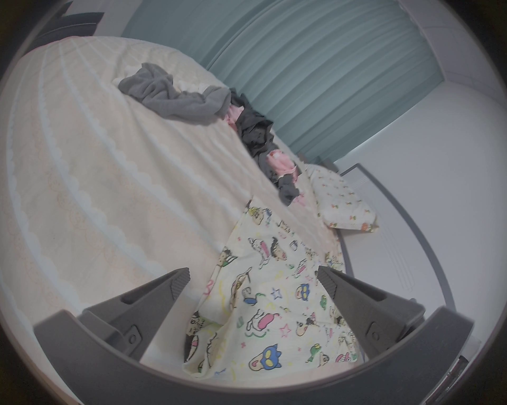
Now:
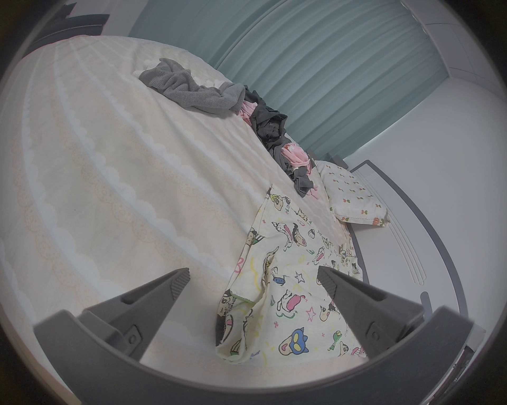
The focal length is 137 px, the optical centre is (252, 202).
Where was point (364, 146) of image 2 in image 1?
[355, 150]
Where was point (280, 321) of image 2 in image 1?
[249, 340]
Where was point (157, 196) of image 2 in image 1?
[127, 220]
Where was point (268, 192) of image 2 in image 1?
[248, 205]
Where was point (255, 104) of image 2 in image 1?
[241, 109]
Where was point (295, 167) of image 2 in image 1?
[280, 175]
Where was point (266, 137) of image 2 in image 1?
[251, 143]
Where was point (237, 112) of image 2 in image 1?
[222, 117]
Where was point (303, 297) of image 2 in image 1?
[276, 315]
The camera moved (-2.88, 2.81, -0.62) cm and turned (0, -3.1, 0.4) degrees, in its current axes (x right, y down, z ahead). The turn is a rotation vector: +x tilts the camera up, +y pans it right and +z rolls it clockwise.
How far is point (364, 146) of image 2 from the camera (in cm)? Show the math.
Same point in image 1: (355, 150)
Lens distortion: too large to triangulate
Estimated depth ≈ 121.1 cm
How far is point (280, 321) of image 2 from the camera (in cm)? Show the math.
Same point in image 1: (249, 340)
Lens distortion: too large to triangulate
Estimated depth ≈ 13.2 cm
